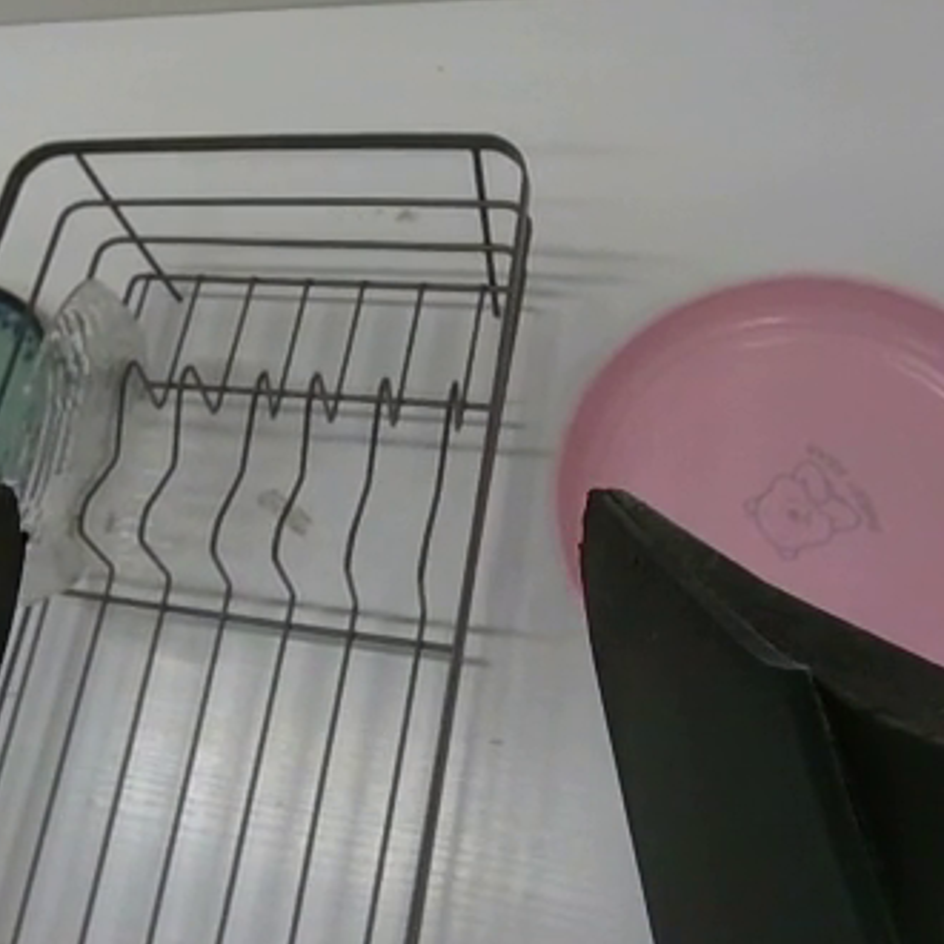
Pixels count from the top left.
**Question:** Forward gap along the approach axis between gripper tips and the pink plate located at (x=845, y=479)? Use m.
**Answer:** The pink plate located at (x=845, y=479) is 0.182 meters ahead.

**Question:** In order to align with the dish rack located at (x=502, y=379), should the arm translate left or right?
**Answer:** Right!

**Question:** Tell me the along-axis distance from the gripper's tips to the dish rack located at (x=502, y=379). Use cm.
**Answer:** 21.1 centimeters or so.

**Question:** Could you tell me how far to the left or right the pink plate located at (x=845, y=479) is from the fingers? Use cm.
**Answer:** It comes to 21.3 centimeters right.

